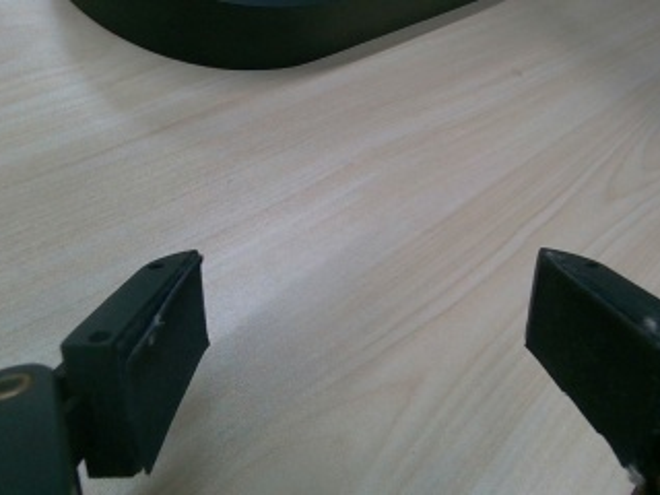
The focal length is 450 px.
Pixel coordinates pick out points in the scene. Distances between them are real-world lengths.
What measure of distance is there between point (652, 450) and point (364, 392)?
0.079 m

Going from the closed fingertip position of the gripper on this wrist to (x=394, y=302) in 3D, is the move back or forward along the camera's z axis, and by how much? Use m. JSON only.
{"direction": "forward", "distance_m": 0.039}

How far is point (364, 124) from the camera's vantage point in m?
0.188

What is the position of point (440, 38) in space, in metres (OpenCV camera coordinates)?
(0.058, -0.110, 0.234)

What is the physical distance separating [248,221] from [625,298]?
4.31 inches

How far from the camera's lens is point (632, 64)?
0.280 m

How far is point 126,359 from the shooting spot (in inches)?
2.47

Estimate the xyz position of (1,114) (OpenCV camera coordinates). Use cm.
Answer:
(-10.8, -4.4, 14.4)

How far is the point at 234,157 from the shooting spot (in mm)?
162

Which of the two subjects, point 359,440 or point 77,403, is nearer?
point 77,403

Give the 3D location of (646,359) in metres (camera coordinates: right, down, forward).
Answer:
(0.048, 0.017, 0.068)

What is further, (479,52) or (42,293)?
(479,52)

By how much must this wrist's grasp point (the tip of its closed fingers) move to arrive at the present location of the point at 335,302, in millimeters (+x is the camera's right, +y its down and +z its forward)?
(-6, 10, 33)

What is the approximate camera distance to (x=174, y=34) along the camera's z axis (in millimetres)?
165

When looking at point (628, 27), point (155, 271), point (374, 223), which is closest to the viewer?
point (155, 271)

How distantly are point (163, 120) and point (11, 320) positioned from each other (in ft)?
0.270

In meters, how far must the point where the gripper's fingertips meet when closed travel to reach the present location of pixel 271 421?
0.049

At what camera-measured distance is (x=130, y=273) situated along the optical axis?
0.433 feet

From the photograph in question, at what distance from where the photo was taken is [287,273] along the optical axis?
0.481ft

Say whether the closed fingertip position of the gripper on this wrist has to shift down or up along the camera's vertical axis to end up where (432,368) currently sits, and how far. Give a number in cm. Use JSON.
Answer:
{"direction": "down", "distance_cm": 3.2}

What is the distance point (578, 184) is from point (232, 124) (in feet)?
0.522

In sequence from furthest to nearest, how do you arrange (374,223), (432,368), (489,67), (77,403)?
(489,67) → (374,223) → (432,368) → (77,403)

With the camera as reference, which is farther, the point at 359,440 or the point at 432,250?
the point at 432,250

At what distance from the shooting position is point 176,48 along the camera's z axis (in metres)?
0.171

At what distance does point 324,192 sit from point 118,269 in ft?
0.245

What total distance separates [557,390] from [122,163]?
6.56 inches

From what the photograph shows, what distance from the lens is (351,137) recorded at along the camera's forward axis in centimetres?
18.3
